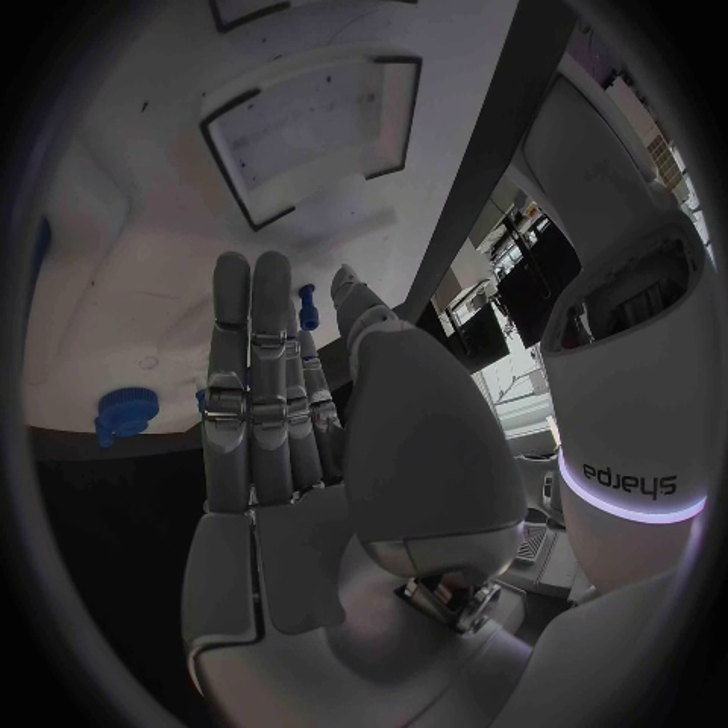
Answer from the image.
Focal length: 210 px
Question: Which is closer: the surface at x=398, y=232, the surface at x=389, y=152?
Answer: The surface at x=389, y=152

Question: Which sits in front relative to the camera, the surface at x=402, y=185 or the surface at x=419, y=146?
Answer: The surface at x=419, y=146

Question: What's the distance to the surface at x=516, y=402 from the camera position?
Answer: 110.7 in

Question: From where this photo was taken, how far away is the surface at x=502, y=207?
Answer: 26.4 in

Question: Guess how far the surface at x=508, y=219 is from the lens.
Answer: 28.1 in

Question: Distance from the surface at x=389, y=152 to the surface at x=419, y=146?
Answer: 1.5 in

